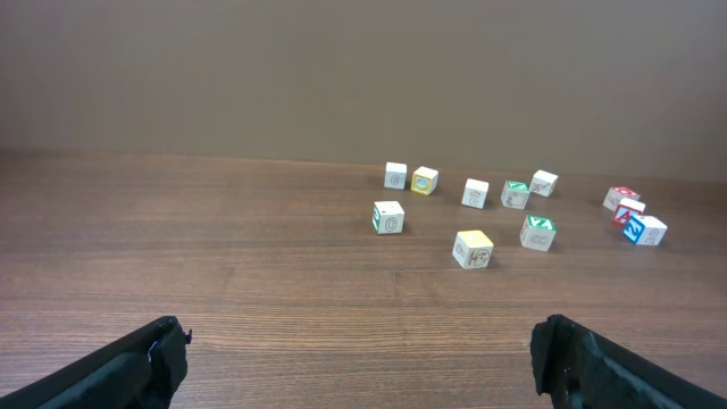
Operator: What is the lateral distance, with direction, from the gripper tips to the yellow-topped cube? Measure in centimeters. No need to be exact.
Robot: Should be 12 cm to the right.
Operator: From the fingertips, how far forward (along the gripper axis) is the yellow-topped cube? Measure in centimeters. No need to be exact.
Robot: About 26 cm along the axis.
